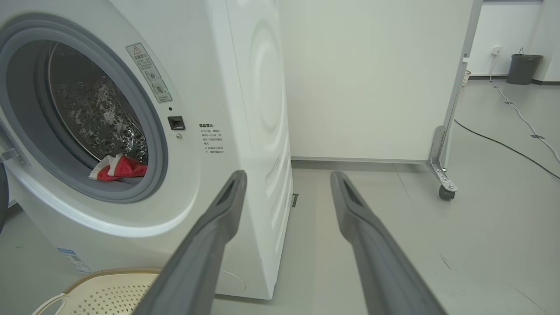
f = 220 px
The range from the camera to the spot at pixel (313, 56) is 76.3 centimetres.
The image puts the spot at pixel (70, 29) at a depth of 27.3 centimetres.
The spot at pixel (73, 99) lies at roughly 47.5 centimetres from the camera.
The distance separating the spot at pixel (70, 29) and the spot at pixel (257, 71) is roughly 26.9 centimetres.
The distance separating the spot at pixel (73, 99) and the spot at pixel (123, 34) is roughly 34.0 centimetres.
The real-world distance between the spot at pixel (313, 56) and the spot at pixel (384, 51) is approximately 23.8 centimetres.
The nearer to the camera, of the spot at pixel (384, 51) and the spot at pixel (257, 71), is the spot at pixel (257, 71).
